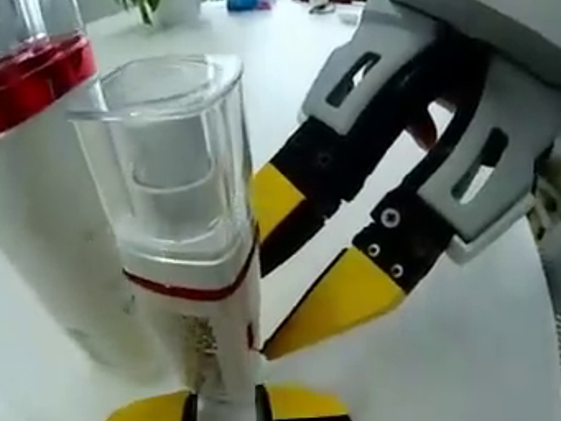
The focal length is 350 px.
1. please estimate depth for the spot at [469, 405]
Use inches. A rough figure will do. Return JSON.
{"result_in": 5}
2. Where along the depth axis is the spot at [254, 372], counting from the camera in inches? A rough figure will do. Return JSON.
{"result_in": 4}
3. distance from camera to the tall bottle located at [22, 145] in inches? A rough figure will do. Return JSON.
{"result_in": 2}
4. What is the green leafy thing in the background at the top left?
A potted plant
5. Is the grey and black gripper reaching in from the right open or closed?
Open
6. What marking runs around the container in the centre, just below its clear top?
A thin red band
